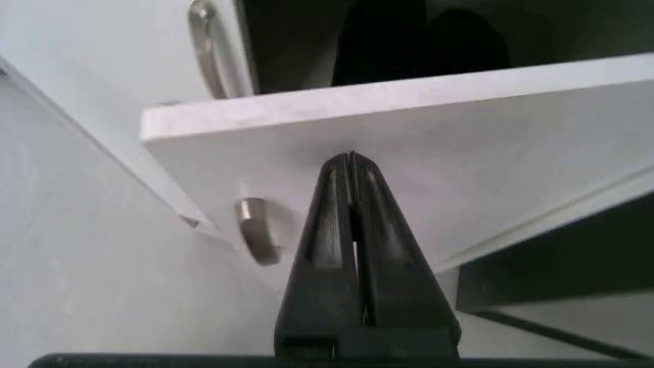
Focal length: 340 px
Report the depth value at the spot at (320, 155). Use a full sentence. The spot at (320, 155) has a depth from the camera of 15.7 centimeters.
Could you estimate how far the spot at (517, 327) is from the camera? Use a full sentence. The range from the camera to the spot at (517, 327) is 83.0 centimeters.
How far back from the lens is the spot at (498, 262)? Use a full sentence. The depth of the spot at (498, 262) is 73.5 centimeters.
Which lies at a shorter distance from the camera: the spot at (557, 304) or the spot at (263, 328)? Use a full sentence. Of the spot at (557, 304) and the spot at (263, 328), the shallower in depth is the spot at (557, 304).
